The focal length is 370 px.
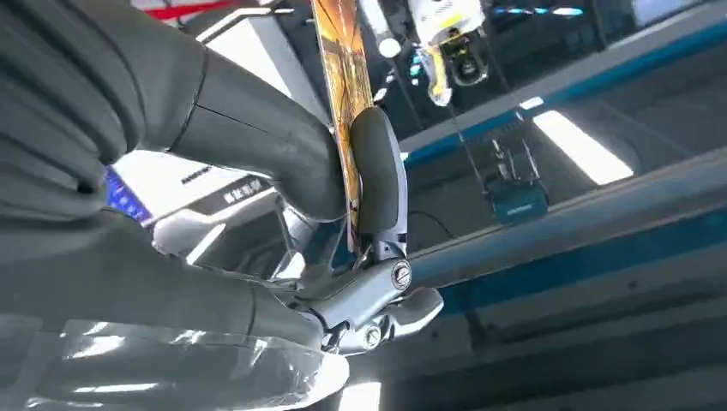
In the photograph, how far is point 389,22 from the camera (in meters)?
1.745

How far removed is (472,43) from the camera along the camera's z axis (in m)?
1.711

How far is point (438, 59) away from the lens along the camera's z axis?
1682 mm

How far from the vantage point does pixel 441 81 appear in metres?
1.719

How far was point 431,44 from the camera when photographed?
167.1 cm

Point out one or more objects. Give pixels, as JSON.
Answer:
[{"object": "thin card", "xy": [341, 104]}]
